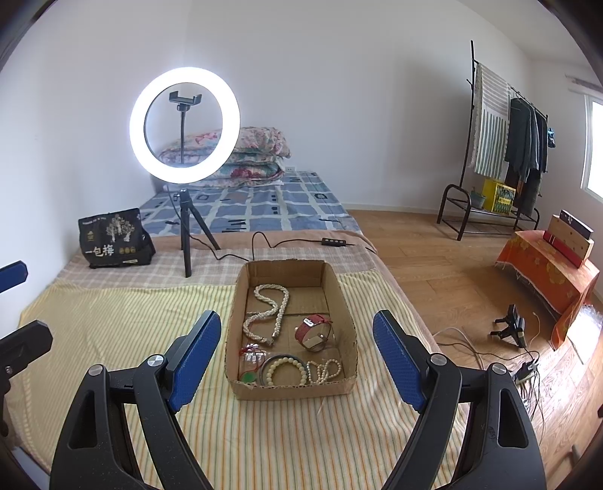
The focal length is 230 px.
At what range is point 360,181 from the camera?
176.0cm

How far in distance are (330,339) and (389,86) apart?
1.852 m

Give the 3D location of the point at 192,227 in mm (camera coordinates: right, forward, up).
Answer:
(-364, 753, 83)

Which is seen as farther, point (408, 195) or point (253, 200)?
point (408, 195)

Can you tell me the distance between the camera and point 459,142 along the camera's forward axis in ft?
5.163

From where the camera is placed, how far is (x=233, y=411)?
247 mm

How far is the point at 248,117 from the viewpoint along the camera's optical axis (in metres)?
1.441

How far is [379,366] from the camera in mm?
316

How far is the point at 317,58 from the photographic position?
124.3 centimetres

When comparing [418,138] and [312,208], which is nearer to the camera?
[312,208]

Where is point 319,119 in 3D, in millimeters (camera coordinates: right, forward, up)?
(163, 1492, 959)

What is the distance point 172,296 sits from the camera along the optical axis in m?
0.429

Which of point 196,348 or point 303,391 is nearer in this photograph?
point 196,348

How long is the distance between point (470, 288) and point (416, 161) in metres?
1.191

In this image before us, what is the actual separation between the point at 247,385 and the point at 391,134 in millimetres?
1893

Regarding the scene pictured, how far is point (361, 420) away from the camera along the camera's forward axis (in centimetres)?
23.8

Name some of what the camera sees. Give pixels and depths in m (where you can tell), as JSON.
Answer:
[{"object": "cardboard box", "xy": [348, 332], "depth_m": 0.327}, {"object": "striped bed cover", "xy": [112, 332], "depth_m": 0.323}, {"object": "pearl necklace", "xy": [270, 314]}]

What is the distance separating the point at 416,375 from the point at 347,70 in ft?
6.147
